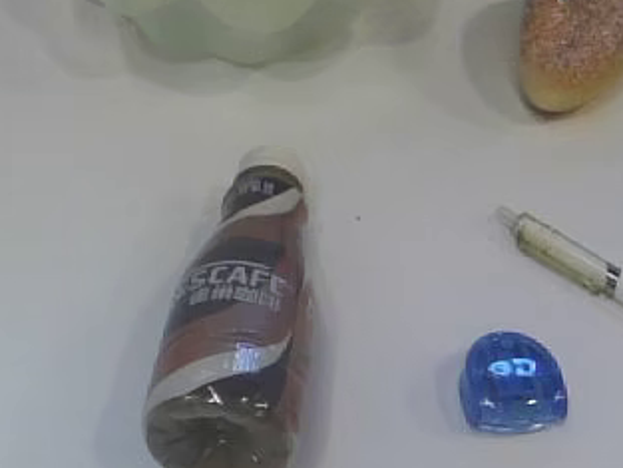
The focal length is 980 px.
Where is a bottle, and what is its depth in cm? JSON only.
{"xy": [223, 395], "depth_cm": 32.9}
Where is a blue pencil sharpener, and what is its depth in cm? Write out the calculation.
Position in the image: (512, 379)
Endpoints: (513, 333), (513, 433)
Span in pixels = 433 - 333 = 100 px
Real span ≈ 4.1 cm
Distance from the camera = focal length × real span / span in pixels = 980 × 4.1 / 100 = 40.2 cm
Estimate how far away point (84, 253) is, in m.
0.454
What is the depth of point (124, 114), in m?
0.513
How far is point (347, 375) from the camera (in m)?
0.403
